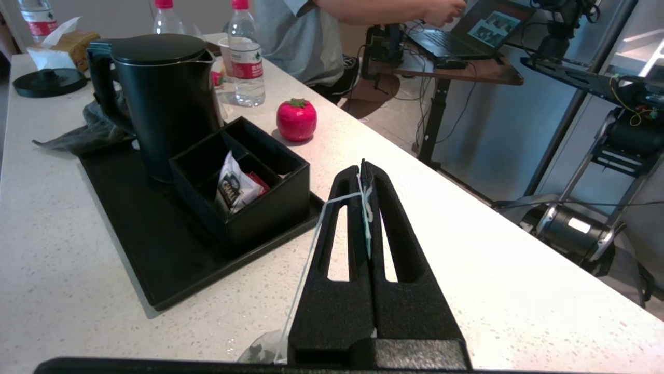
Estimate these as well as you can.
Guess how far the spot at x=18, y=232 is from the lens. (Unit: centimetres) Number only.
42.7
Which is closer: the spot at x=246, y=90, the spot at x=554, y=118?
spot at x=246, y=90
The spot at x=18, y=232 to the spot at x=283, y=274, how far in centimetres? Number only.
35.2
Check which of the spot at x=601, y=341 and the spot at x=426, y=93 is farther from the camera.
spot at x=426, y=93
